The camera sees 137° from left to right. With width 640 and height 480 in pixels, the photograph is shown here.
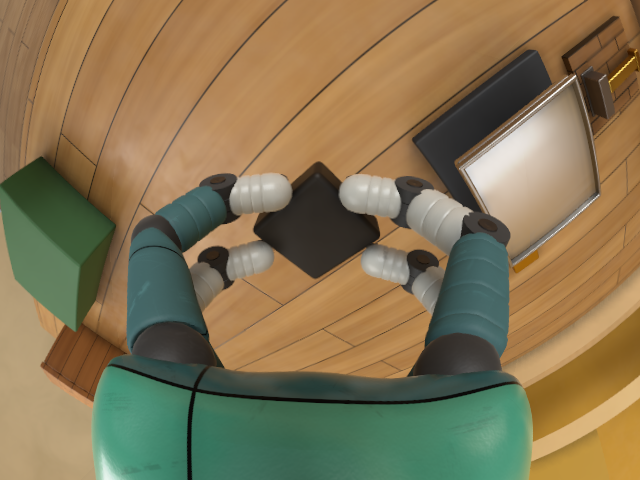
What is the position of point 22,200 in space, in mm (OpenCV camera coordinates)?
(-416, -55, 202)

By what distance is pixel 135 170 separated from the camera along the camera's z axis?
27.8cm

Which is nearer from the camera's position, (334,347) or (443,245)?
(443,245)

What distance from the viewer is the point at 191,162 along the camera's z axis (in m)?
0.275

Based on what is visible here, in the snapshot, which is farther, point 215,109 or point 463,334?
point 215,109

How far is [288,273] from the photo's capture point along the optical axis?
37.5 centimetres

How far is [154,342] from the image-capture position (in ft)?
0.138

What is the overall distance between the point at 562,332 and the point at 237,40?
95.1 cm

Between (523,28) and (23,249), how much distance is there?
0.745 metres

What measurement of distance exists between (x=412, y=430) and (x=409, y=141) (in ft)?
0.904

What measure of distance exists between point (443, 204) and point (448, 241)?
0.044 ft

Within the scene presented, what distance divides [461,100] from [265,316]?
0.424 meters

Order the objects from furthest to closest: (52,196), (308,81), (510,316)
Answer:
(510,316)
(52,196)
(308,81)

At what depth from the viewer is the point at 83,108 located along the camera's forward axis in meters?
0.219

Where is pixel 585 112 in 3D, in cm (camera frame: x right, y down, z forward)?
(24.9, -11.9, 14.0)

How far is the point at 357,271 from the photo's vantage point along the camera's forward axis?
1.211 ft

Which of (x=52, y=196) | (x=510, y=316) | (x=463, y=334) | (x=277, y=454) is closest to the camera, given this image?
(x=277, y=454)

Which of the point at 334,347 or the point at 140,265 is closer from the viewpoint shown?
the point at 140,265

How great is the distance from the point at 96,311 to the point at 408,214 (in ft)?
2.439

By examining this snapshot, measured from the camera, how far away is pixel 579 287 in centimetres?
40.0

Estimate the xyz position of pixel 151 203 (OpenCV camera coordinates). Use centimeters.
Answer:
(-22.7, -4.9, 30.8)

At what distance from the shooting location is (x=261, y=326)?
0.459m

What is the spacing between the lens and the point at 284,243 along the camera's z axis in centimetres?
13.0
